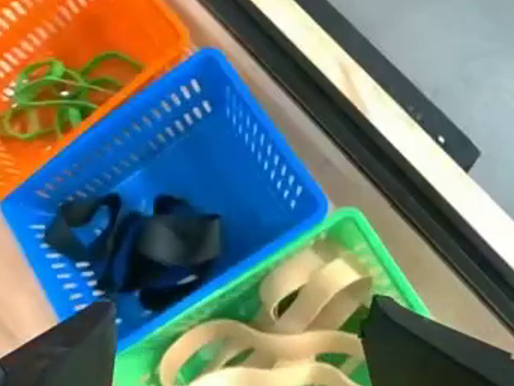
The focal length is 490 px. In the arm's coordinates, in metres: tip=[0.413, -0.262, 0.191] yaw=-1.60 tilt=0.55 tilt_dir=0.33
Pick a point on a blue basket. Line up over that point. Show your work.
Blue basket: pixel (166, 205)
Going straight down, the gripper lands at: (281, 315)
Offset right in the image ≈ -0.070 m
Offset up in the image ≈ 0.068 m
Image right, in the arm's axes = (cos(yaw), sin(yaw)) = (cos(-1.60), sin(-1.60)) = (-0.029, -1.000)
Image up, in the arm's axes = (-sin(yaw), cos(yaw)) = (1.000, -0.029)
Move = offset right × image right + offset up × image up = -0.070 × (-0.029, -1.000) + 0.068 × (1.000, -0.029) = (0.070, 0.068) m
Target = tip + move = (0.413, -0.262) + (0.070, 0.068) = (0.483, -0.194) m
Length of the move = √(0.070² + 0.068²) = 0.098 m
Already lined up (within 0.02 m)? 0.098 ≥ 0.02, so no
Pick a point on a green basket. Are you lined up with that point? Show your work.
Green basket: pixel (287, 364)
Going straight down, the gripper lands at: (281, 315)
Offset right in the image ≈ 0.003 m
Offset up in the image ≈ -0.026 m
Image right, in the arm's axes = (cos(yaw), sin(yaw)) = (cos(-1.60), sin(-1.60)) = (-0.029, -1.000)
Image up, in the arm's axes = (-sin(yaw), cos(yaw)) = (1.000, -0.029)
Move = offset right × image right + offset up × image up = 0.003 × (-0.029, -1.000) + (-0.026) × (1.000, -0.029) = (-0.026, -0.002) m
Target = tip + move = (0.413, -0.262) + (-0.026, -0.002) = (0.387, -0.264) m
Length of the move = √((-0.026)² + (-0.002)²) = 0.026 m
Lined up (within 0.02 m)? 0.026 ≥ 0.02, so no
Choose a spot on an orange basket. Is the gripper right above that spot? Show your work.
Orange basket: pixel (47, 57)
Going straight down, the gripper lands at: (281, 315)
Offset right in the image ≈ -0.160 m
Offset up in the image ≈ 0.180 m
Image right, in the arm's axes = (cos(yaw), sin(yaw)) = (cos(-1.60), sin(-1.60)) = (-0.029, -1.000)
Image up, in the arm's axes = (-sin(yaw), cos(yaw)) = (1.000, -0.029)
Move = offset right × image right + offset up × image up = -0.160 × (-0.029, -1.000) + 0.180 × (1.000, -0.029) = (0.185, 0.155) m
Target = tip + move = (0.413, -0.262) + (0.185, 0.155) = (0.598, -0.107) m
Length of the move = √(0.185² + 0.155²) = 0.241 m
Lined up (within 0.02 m)? 0.241 ≥ 0.02, so no
